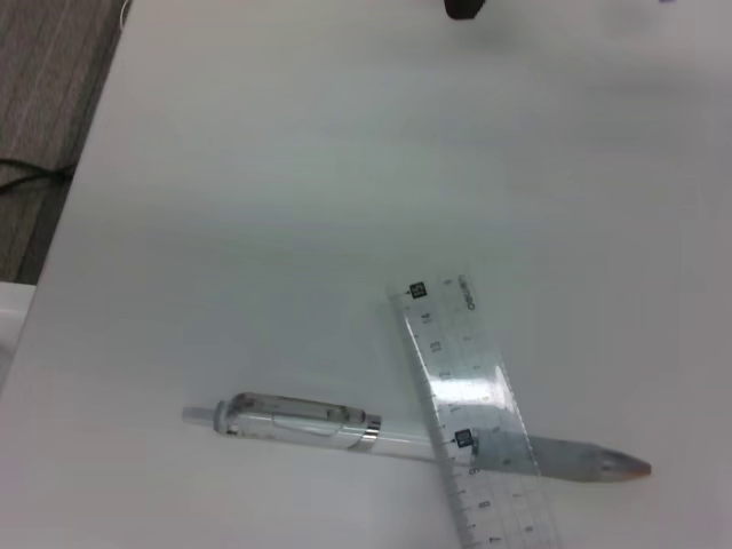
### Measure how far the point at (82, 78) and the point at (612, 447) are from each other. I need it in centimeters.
about 126.1 cm

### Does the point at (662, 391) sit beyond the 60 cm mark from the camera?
no

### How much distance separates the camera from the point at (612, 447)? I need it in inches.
about 8.9 in

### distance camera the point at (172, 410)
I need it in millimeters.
about 236 mm

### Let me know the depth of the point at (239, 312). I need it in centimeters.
about 25.0 cm

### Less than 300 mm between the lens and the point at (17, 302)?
no

